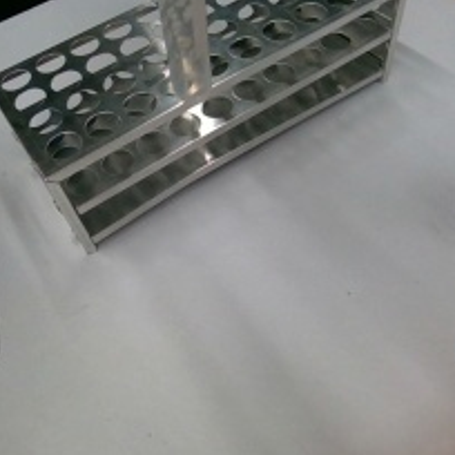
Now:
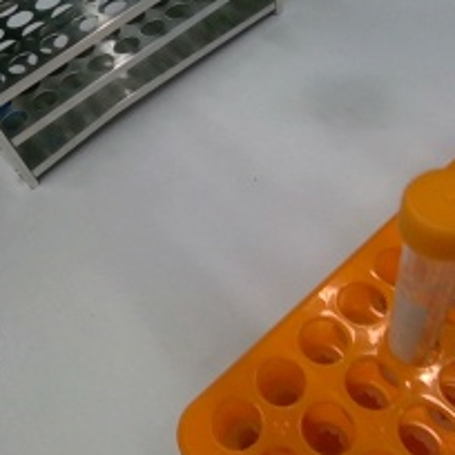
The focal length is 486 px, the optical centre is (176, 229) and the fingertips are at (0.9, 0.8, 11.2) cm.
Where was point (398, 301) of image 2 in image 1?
out of view
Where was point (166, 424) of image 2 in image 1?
out of view
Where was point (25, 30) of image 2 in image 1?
[107, 79]
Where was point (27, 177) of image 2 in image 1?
[85, 239]
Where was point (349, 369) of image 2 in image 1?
out of view
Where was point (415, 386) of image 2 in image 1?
out of view
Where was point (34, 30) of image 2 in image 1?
[118, 81]
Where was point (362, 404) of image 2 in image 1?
out of view
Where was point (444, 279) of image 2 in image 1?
out of view
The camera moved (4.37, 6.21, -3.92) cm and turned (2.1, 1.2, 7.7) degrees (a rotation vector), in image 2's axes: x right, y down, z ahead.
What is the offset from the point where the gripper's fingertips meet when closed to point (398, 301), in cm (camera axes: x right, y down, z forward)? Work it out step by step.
Same point in image 1: out of view, so can't triangulate
Depth by eye ≈ 14.8 cm
Right of the camera = (x − centre x) × depth / focal length = (398 − 176) × 14.8 / 486 = 6.8 cm
Down from the camera = (y − centre y) × depth / focal length = (301 − 229) × 14.8 / 486 = 2.2 cm
From the fingertips = (right, down, depth) − fingertips = (6.8, 2.2, 14.8) − (0.9, 0.8, 11.2) = (5.9, 1.4, 3.6) cm
If I closed now, would that point be between the fingertips? no
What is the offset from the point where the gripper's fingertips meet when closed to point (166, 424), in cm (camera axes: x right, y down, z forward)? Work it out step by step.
Same point in image 1: out of view, so can't triangulate
Depth by eye ≈ 22.7 cm
Right of the camera = (x − centre x) × depth / focal length = (166 − 176) × 22.7 / 486 = -0.5 cm
Down from the camera = (y − centre y) × depth / focal length = (424 − 229) × 22.7 / 486 = 9.1 cm
From the fingertips = (right, down, depth) − fingertips = (-0.5, 9.1, 22.7) − (0.9, 0.8, 11.2) = (-1.4, 8.3, 11.5) cm
If I closed now, would that point be between the fingertips? no
